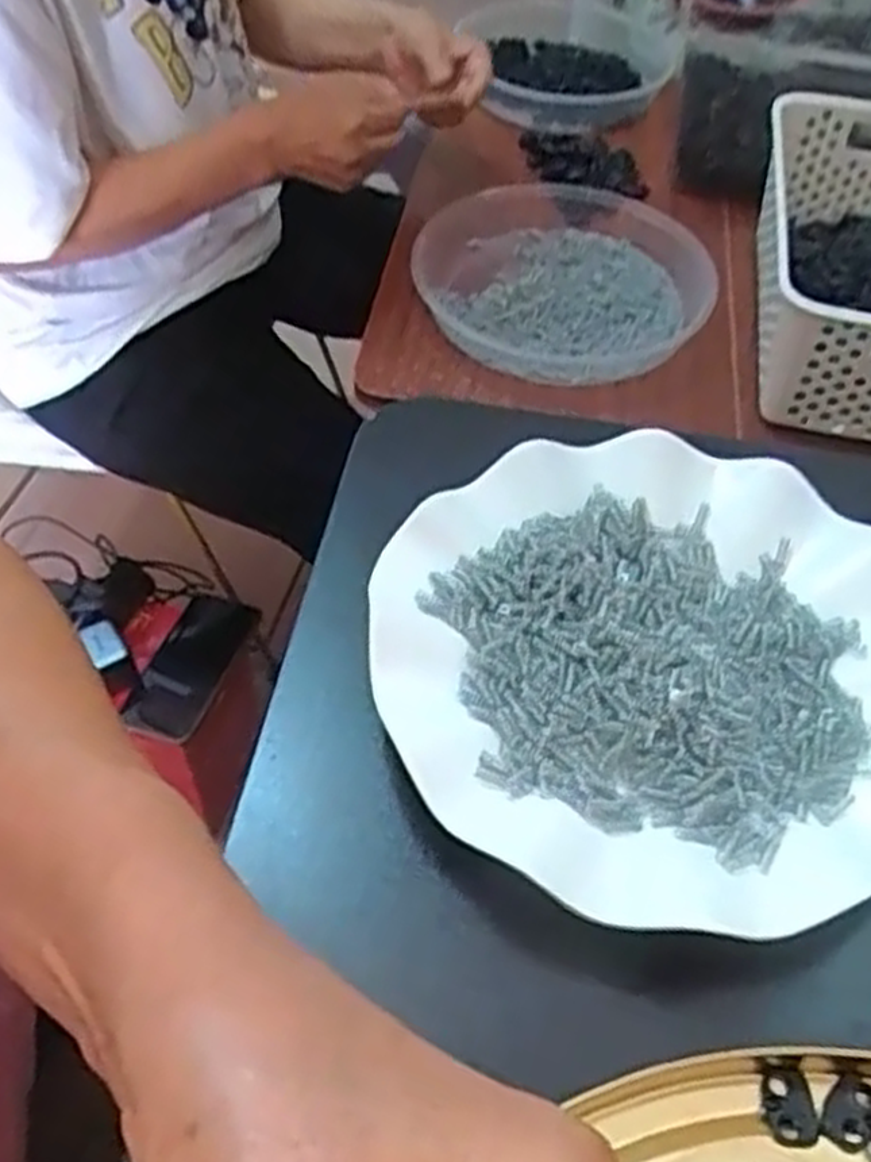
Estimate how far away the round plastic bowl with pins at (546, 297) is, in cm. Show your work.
Edges: (413, 283), (719, 283)
Real size ≈ 24.8 cm
Apparent size = 719 - 413 = 306 px
Focal length ≈ 1030 px
Distance = focal length · real size / apparent size = 1030 · 24.8 / 306 = 83.5 cm
